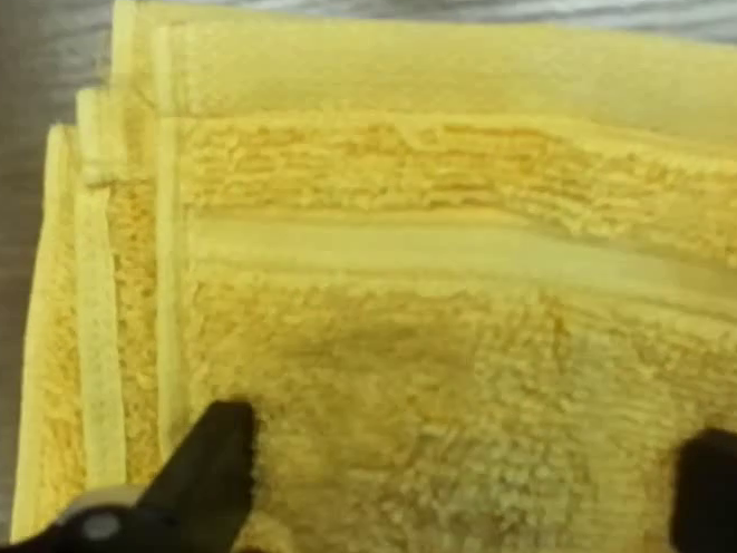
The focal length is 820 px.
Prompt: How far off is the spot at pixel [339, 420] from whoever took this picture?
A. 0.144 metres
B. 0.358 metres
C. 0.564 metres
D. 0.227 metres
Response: A

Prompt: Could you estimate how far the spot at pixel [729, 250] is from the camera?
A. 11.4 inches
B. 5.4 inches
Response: B

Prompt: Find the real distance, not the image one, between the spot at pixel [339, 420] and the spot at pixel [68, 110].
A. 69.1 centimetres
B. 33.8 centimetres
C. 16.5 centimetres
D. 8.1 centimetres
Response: D

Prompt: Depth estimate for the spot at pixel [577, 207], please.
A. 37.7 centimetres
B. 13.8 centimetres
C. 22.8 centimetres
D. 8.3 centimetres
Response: B

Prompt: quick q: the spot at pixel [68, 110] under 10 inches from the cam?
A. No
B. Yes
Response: B

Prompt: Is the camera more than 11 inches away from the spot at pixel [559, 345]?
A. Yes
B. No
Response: B

